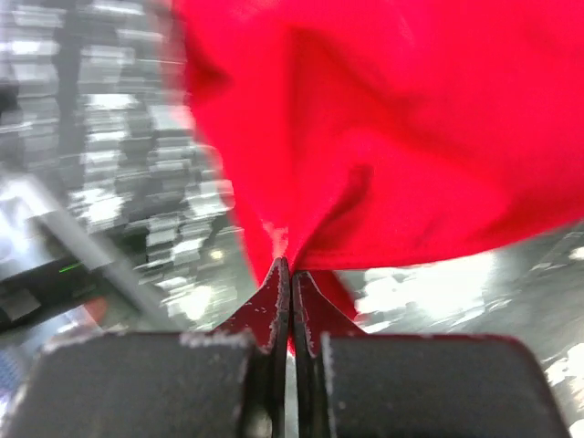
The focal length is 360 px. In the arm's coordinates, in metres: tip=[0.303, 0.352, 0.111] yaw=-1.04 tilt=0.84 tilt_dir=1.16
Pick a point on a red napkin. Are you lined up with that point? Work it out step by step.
Red napkin: pixel (394, 132)
Where the gripper would land if lowered vertically: (344, 241)
Error right in the picture ≈ 0.018 m
Error up in the picture ≈ 0.056 m
Picture right, in the arm's axes = (cos(yaw), sin(yaw)) = (cos(-1.04), sin(-1.04)) = (0.506, -0.862)
Picture up, in the arm's axes = (-sin(yaw), cos(yaw)) = (0.862, 0.506)
Move = error right × picture right + error up × picture up = 0.018 × (0.506, -0.862) + 0.056 × (0.862, 0.506) = (0.057, 0.013) m
Goal = tip + move = (0.303, 0.352) + (0.057, 0.013) = (0.360, 0.365) m
Length of the move = √(0.057² + 0.013²) = 0.058 m
Lined up (within 0.02 m)? 0.058 ≥ 0.02, so no
